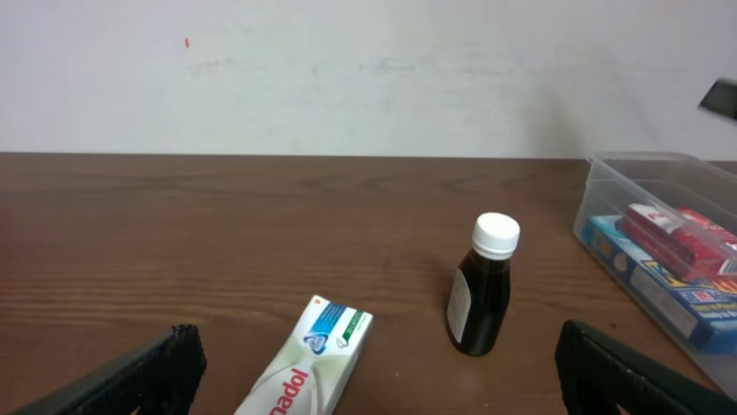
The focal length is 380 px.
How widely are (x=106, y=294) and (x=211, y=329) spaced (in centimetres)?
11.3

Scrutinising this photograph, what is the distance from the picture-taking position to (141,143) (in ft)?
1.954

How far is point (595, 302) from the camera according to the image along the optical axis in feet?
1.154

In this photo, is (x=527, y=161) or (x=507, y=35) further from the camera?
(x=527, y=161)

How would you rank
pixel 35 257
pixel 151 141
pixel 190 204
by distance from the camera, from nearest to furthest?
1. pixel 35 257
2. pixel 190 204
3. pixel 151 141

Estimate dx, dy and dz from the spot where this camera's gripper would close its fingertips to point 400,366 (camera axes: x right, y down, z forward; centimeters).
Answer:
(2.3, 8.7, 19.0)

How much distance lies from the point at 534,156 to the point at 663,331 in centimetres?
37.6

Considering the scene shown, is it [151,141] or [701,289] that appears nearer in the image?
[701,289]

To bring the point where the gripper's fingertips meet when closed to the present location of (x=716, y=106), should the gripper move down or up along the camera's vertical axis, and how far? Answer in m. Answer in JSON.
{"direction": "up", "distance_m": 0.113}

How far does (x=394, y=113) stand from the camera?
591mm

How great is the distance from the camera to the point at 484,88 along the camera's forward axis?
22.69 inches

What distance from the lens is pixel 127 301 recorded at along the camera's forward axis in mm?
330

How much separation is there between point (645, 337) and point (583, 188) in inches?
11.36

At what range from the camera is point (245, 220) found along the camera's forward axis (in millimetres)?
449

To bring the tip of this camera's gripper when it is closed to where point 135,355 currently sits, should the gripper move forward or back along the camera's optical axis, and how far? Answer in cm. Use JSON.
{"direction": "back", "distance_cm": 2.2}

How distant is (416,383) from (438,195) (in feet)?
0.965

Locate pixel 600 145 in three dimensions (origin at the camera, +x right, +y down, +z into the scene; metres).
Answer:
(0.393, -0.107, 0.638)

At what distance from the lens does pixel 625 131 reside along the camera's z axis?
24.68 inches

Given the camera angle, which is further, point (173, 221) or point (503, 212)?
point (503, 212)

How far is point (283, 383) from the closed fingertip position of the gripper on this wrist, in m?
0.167

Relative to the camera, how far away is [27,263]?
1.209ft

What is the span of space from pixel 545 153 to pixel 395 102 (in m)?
0.278

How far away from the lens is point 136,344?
0.292 meters

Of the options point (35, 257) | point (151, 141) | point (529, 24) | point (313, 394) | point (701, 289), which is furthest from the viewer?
point (151, 141)

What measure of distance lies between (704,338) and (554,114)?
0.410m

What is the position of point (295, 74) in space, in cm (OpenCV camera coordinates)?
(-11.3, -19.8, 55.2)

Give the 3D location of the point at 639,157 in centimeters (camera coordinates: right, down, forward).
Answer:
(29.9, -5.7, 41.4)
